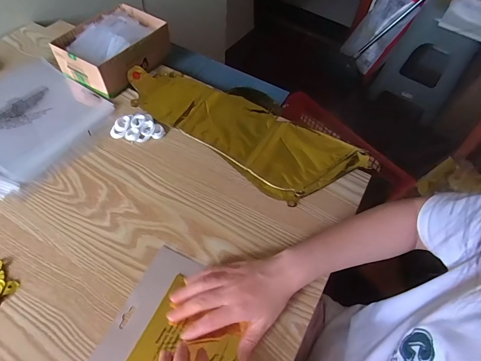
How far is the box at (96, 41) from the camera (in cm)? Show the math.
Endpoints: (69, 77), (164, 20)
Physical size ≈ 21.8 cm
Apparent size = √((164 - 69)² + (77 - 20)²) = 111 px
Focal length ≈ 320 px
Depth = focal length × physical size / apparent size = 320 × 21.8 / 111 = 62.8 cm
